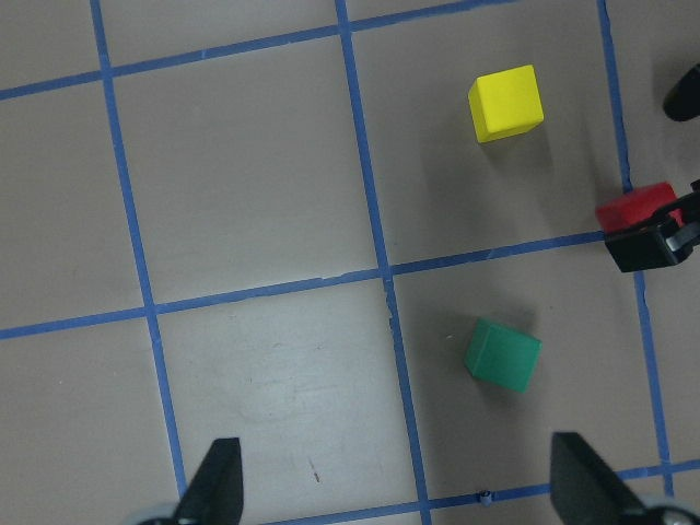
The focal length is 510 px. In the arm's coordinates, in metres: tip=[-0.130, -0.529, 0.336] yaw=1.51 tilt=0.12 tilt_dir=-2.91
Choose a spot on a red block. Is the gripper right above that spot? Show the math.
Red block: at (638, 205)
Where the gripper would land: (380, 322)
Error right in the image ~ 0.221 m
Error up in the image ~ 0.103 m
Image right, in the arm's axes = (cos(yaw), sin(yaw)) = (cos(1.51), sin(1.51)) = (0.061, 0.998)
Image up, in the arm's axes = (-sin(yaw), cos(yaw)) = (-0.998, 0.061)
Move = error right * image right + error up * image up = 0.221 * (0.061, 0.998) + 0.103 * (-0.998, 0.061) = (-0.089, 0.227) m
New position = tip + move = (-0.130, -0.529) + (-0.089, 0.227) = (-0.219, -0.302) m
Length of the move = sqrt((-0.089)**2 + 0.227**2) = 0.244 m
Lined up (within 0.02 m)? 0.244 >= 0.02, so no
